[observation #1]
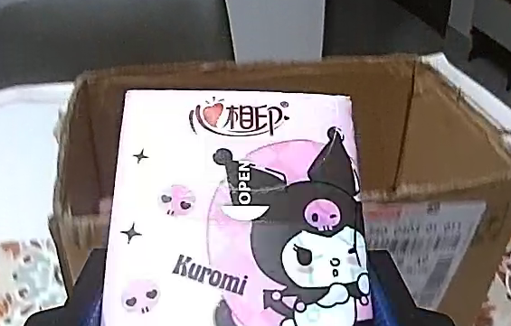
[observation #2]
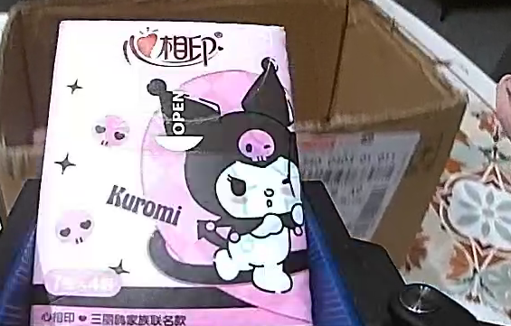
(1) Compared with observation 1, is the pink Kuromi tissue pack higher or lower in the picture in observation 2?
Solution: higher
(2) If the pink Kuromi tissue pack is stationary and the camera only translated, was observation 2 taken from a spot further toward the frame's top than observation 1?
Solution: no
